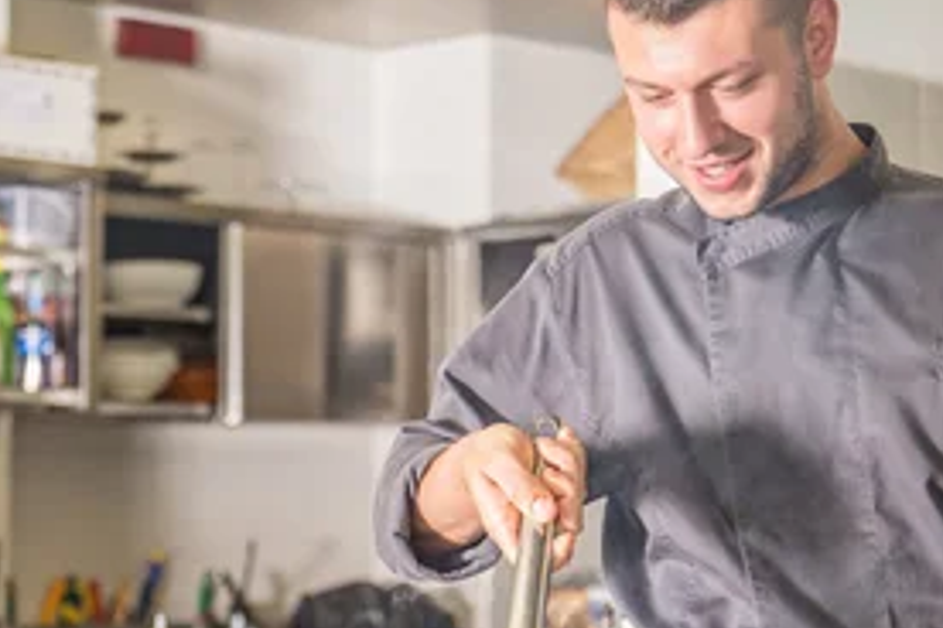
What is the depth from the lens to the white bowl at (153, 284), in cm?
700.0
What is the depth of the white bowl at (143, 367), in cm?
697.1
